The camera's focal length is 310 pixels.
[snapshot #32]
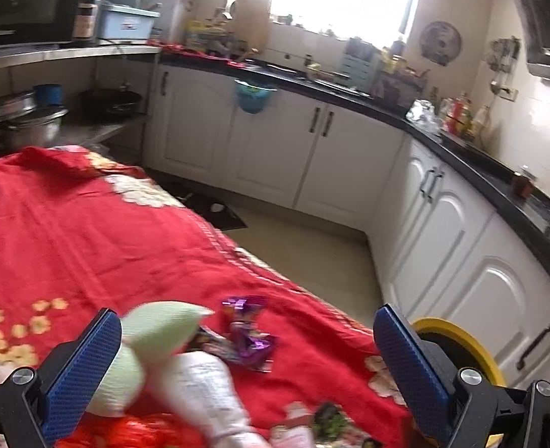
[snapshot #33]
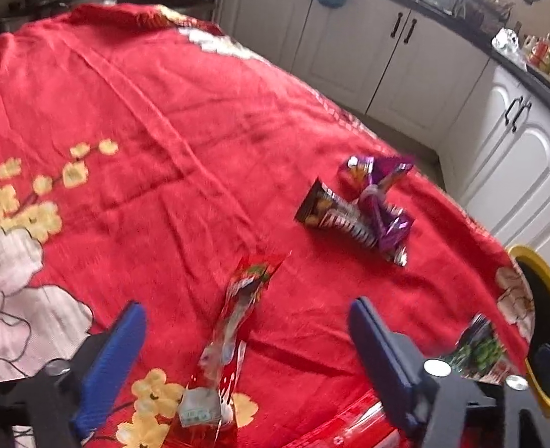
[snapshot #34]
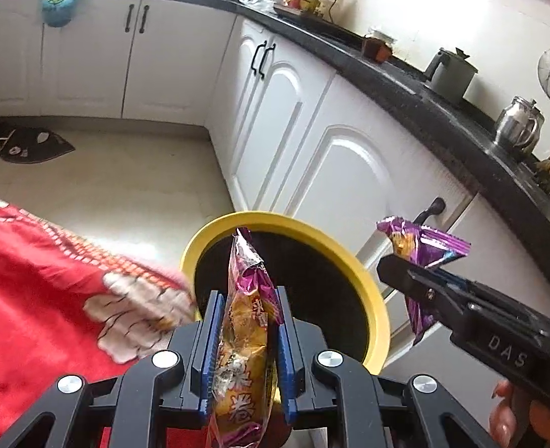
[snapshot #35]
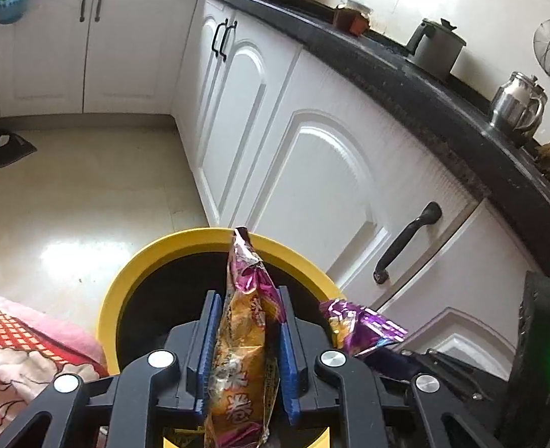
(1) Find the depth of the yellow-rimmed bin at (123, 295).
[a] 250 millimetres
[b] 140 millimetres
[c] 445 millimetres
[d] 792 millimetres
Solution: a
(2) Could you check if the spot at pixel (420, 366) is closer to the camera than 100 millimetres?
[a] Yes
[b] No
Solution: b
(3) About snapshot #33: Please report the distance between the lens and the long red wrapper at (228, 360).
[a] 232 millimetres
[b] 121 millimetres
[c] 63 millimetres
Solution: b
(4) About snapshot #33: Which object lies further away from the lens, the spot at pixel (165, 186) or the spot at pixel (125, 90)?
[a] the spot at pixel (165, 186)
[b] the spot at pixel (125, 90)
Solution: b
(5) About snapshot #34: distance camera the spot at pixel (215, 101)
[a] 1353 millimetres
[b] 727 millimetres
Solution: a
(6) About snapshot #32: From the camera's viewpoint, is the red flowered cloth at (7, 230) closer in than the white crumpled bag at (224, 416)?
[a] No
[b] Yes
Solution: a
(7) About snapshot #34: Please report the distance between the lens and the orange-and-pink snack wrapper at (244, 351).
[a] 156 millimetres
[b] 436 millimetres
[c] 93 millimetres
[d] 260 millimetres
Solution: c
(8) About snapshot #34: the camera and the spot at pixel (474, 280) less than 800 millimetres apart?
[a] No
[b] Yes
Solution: b
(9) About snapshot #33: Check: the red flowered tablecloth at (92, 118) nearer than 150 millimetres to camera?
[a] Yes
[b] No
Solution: b
